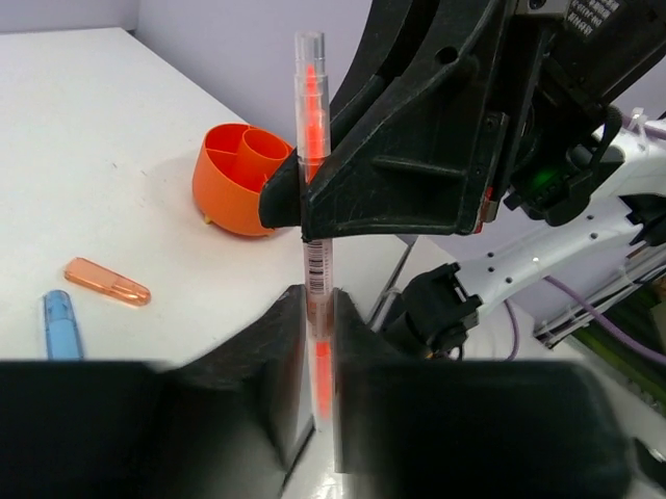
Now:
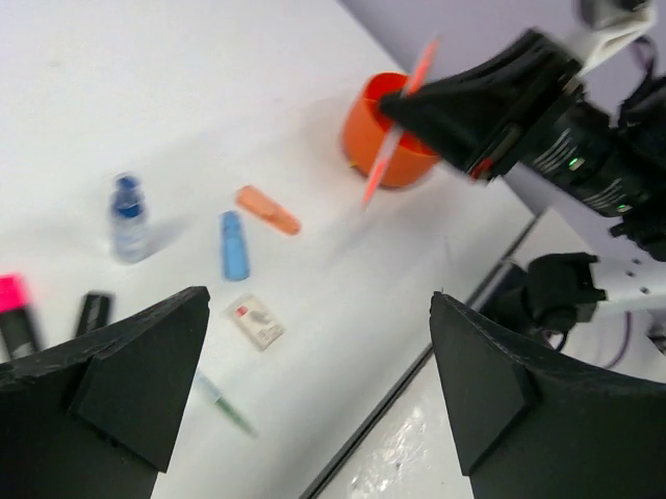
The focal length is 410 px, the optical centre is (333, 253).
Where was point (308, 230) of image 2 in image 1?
[160, 297]
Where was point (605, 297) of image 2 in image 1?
[480, 302]
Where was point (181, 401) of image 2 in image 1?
on the gripper
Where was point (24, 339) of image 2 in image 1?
out of view
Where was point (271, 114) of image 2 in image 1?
[105, 180]
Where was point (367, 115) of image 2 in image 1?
[214, 166]
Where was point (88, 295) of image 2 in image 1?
out of view
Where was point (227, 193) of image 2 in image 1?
[51, 270]
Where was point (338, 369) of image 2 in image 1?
hidden
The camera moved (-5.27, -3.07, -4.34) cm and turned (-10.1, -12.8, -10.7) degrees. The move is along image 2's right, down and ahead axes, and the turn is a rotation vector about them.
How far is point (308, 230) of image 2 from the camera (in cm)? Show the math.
Match in image 1: (160, 297)
Lens distortion: small
With the camera's turn undone = (160, 297) rotated by (10.1, 12.8, 10.7) degrees = (261, 201)
Shift in x = 261 - 308 = -47 px
Pixels from centre = 261 - 333 = -72 px
Depth = (focal length × move right - pixels from centre × move ahead) / shift = (410 × (-5.27) - (-72) × (-4.34)) / (-47) = (-2160.7 - 312.48) / (-47) = -2473.18 / (-47) = 52.6 cm
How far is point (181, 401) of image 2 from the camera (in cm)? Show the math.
Match in image 1: it moves with the camera, so can't triangulate
Depth ≈ 12.7 cm
